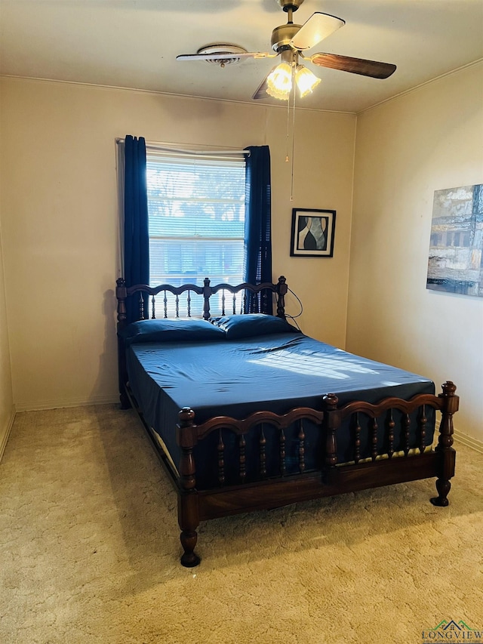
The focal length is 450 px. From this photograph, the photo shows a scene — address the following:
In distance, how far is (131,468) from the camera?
296 cm

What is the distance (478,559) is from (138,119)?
3.95 metres

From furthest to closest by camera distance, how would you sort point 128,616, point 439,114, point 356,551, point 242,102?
point 242,102
point 439,114
point 356,551
point 128,616

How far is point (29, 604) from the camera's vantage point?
183 centimetres

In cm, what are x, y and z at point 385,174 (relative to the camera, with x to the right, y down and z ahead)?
(134, -138, 418)

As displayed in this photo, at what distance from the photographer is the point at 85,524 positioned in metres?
2.37

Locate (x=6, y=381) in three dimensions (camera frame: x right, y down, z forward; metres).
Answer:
(-1.87, 0.48, 3.57)

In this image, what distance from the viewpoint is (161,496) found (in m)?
2.63

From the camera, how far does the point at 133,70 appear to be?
342 centimetres

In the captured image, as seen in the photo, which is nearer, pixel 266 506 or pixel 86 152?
pixel 266 506

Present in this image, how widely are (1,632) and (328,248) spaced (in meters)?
3.99

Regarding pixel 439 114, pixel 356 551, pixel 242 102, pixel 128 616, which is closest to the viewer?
pixel 128 616

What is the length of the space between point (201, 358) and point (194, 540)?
4.45ft

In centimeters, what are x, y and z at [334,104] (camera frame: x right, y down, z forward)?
(88, -205, 423)

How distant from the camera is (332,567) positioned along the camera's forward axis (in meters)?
2.05

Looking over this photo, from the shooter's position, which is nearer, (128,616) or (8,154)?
(128,616)

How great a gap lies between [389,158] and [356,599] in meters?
3.59

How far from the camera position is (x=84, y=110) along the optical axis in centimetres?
377

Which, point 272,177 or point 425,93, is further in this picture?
point 272,177

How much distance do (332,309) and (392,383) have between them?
2.34 meters

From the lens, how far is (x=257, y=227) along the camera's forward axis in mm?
4230

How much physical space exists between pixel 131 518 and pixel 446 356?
2632mm

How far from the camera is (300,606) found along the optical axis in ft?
5.98
